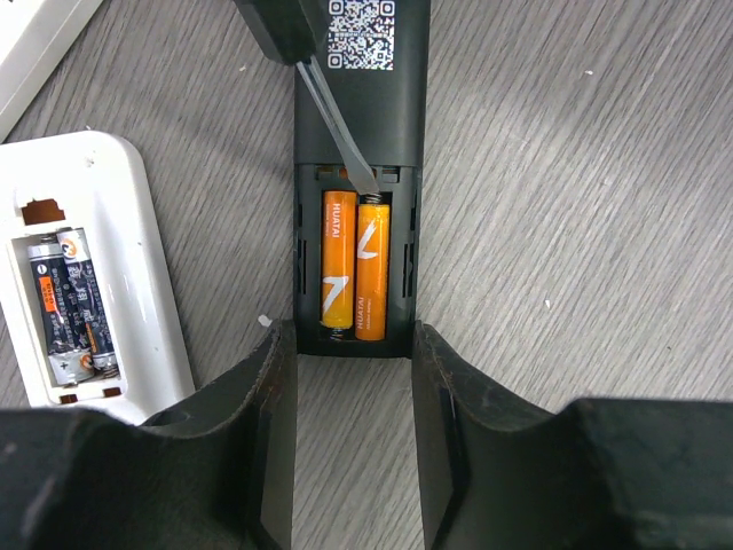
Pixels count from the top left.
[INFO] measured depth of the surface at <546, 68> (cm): 14.4
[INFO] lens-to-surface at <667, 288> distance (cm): 15.5
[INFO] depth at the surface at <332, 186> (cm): 13.7
